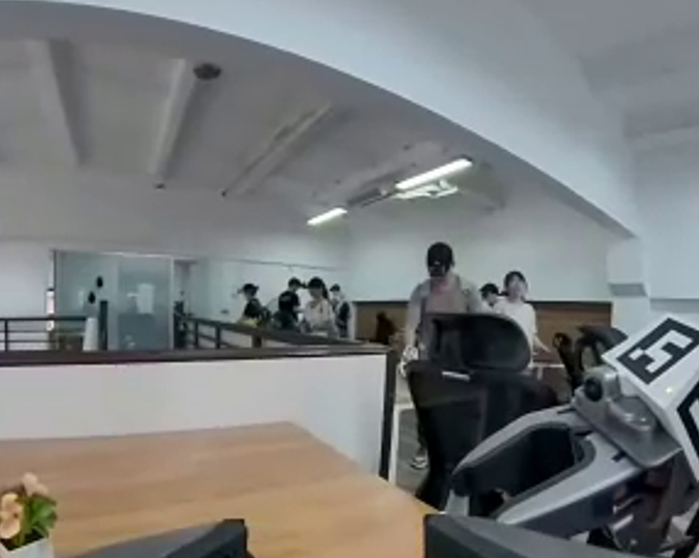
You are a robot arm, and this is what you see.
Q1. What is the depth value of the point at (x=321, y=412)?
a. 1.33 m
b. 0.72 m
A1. a.

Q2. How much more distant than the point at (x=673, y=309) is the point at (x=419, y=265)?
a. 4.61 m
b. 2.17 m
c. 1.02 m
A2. b.

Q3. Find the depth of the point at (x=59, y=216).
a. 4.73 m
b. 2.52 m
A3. a.

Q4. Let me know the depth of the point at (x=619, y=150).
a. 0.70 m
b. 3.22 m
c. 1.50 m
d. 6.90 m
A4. b.

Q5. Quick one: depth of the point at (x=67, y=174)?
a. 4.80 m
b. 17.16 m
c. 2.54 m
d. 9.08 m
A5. a.

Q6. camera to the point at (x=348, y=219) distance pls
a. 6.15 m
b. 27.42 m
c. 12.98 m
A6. a.

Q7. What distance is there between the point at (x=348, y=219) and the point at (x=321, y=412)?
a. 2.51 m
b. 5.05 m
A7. b.

